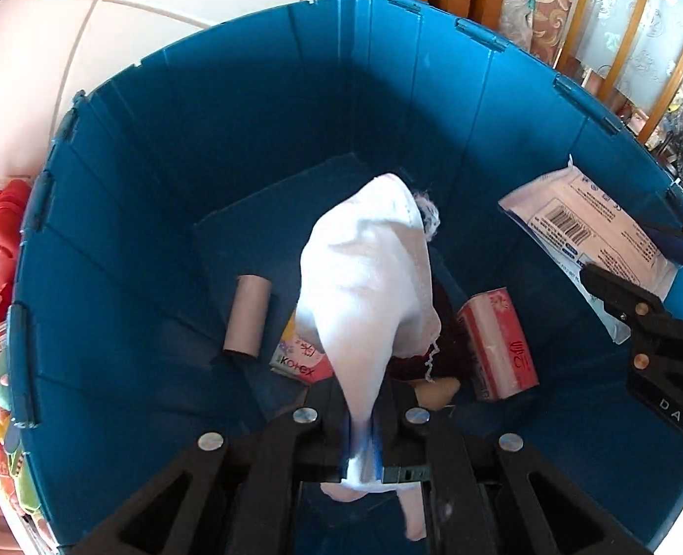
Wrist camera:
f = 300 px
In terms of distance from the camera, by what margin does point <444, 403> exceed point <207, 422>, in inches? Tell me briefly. The distance from the camera to point <444, 403> exceeds that to point <207, 422> by 2.6 inches.
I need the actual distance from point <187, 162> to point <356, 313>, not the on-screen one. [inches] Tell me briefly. As the crow flies, point <187, 162> to point <356, 313> is 15.8 inches.
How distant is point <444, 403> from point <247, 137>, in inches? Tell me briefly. Taking depth into account, point <247, 137> and point <444, 403> are 16.9 inches apart.
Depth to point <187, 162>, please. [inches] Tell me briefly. The estimated depth of point <187, 162> from the camera is 14.7 inches.
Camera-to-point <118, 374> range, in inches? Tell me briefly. Point <118, 374> is at a depth of 5.7 inches.
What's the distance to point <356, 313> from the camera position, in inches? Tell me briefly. The camera is separated from point <356, 313> by 3.7 inches.
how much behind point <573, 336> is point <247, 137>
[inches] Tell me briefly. Point <247, 137> sits deeper in the scene than point <573, 336>, by 6.5 inches.
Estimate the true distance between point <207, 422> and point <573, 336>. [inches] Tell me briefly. The distance from point <207, 422> to point <573, 336> is 13.7 inches.
